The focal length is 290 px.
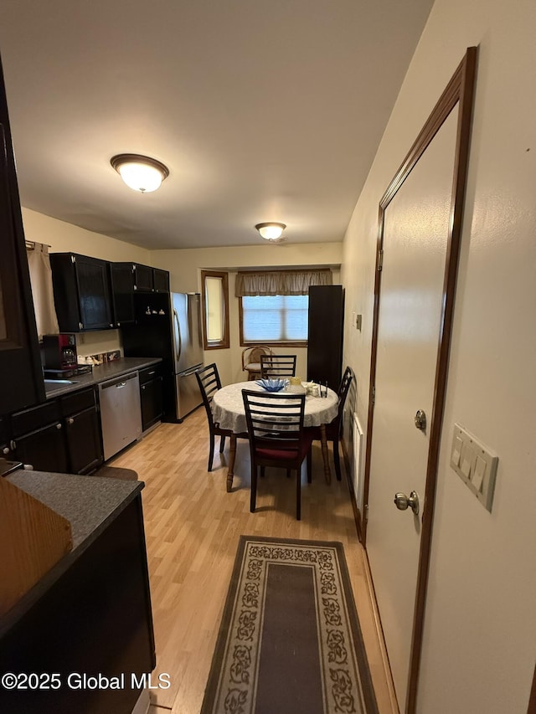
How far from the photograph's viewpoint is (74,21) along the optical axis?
3.21ft

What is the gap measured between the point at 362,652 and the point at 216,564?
0.87 meters

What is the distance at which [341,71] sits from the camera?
3.99 ft

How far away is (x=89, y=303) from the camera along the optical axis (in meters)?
3.08

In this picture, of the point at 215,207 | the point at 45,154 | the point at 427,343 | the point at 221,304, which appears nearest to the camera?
the point at 427,343

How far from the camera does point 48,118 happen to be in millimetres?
1464

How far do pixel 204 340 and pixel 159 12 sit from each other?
4.01m

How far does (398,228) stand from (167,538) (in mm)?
2303

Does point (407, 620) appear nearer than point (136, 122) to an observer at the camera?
Yes

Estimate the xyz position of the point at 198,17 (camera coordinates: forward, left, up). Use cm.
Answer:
(97, 23, 114)

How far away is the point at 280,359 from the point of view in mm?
4992

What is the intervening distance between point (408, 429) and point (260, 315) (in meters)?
4.23

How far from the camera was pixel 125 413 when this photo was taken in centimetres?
313

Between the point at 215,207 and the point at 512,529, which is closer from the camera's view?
the point at 512,529

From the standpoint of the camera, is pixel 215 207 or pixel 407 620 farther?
pixel 215 207

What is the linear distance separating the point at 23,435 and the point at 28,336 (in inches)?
77.7

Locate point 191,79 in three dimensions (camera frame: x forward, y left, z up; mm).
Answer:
(1239, 328, 1185)

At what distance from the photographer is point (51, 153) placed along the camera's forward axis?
1.79m

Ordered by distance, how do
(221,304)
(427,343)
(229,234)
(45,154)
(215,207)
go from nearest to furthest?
(427,343)
(45,154)
(215,207)
(229,234)
(221,304)

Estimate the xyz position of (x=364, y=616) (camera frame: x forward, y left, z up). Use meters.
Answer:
(1.47, -0.49, -1.32)

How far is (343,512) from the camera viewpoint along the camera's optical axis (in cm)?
219

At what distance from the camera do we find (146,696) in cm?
113

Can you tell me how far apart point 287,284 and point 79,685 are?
15.5 feet
